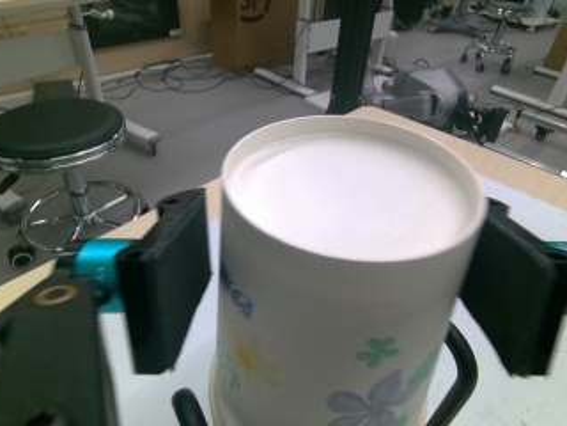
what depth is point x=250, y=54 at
Roughly 239.3 cm from the viewpoint.
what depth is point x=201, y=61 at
Roughly 255.4 cm from the viewpoint.
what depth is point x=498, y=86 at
Roughly 244.6 cm from the viewpoint.
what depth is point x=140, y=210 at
Roughly 126.7 cm from the viewpoint.
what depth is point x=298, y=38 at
Roughly 207.1 cm from the viewpoint.
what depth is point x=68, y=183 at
Roughly 106.3 cm from the viewpoint.
